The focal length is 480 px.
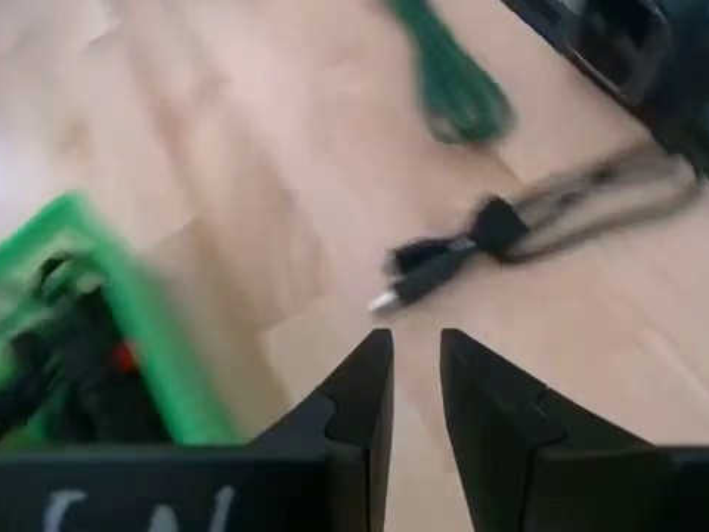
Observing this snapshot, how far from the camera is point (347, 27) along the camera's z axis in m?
0.280

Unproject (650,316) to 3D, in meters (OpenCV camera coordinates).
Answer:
(0.115, 0.020, 0.178)

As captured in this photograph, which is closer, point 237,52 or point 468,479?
point 468,479

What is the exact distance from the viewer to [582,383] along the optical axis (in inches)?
6.97

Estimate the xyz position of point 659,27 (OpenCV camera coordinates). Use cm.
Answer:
(11.1, -8.7, 16.8)

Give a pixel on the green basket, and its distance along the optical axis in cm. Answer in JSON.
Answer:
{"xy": [19, 340], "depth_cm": 20.6}

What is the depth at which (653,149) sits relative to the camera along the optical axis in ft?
0.661

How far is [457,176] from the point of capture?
8.82 inches

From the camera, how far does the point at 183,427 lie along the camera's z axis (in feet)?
0.507

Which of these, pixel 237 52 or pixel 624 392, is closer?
pixel 624 392

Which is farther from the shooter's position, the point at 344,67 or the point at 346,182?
the point at 344,67

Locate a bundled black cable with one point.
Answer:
(535,229)

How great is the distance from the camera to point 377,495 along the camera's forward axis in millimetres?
72

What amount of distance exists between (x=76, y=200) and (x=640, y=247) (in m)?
0.235

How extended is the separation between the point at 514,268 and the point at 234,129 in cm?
17.5

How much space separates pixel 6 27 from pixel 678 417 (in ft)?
1.670

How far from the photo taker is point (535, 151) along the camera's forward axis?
0.713 ft

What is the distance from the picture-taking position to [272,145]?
0.862 feet

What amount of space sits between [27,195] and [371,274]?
235mm
